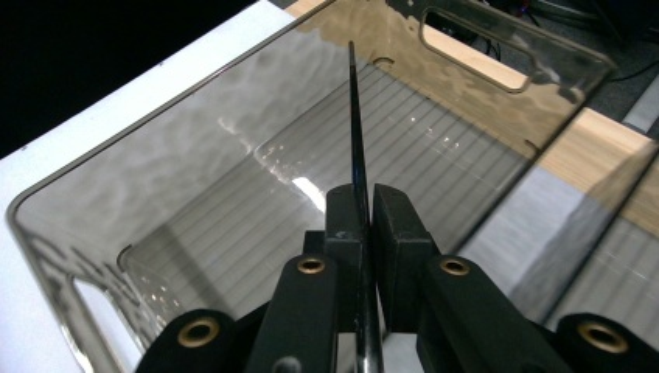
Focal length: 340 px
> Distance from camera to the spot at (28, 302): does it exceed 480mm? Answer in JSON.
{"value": false}
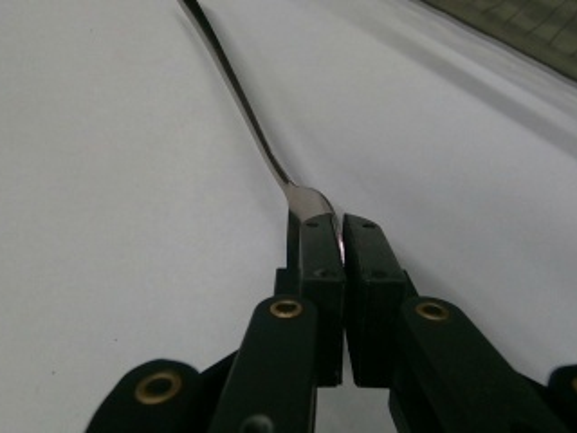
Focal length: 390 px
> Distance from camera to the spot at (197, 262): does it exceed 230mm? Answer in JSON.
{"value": false}
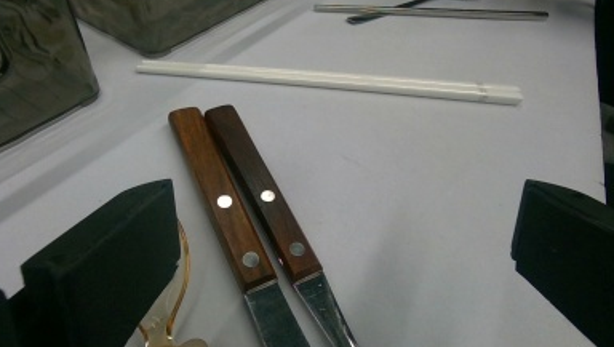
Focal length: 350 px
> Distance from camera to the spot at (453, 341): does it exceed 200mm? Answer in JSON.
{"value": false}
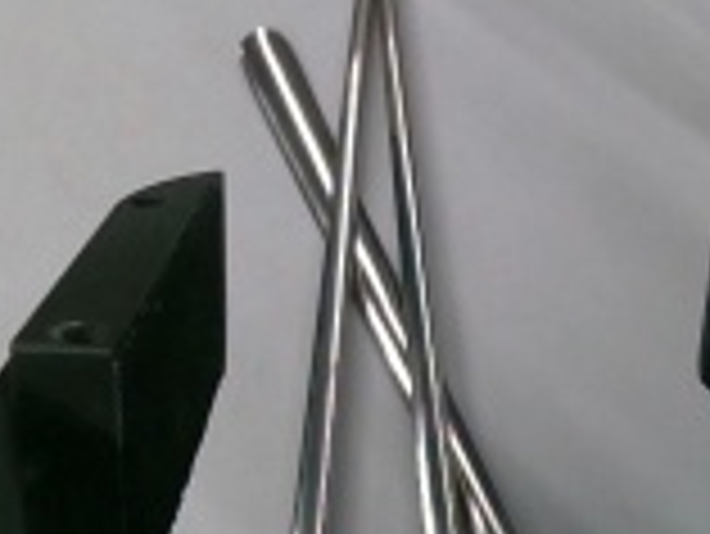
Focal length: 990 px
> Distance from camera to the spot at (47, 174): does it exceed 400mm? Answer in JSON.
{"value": false}
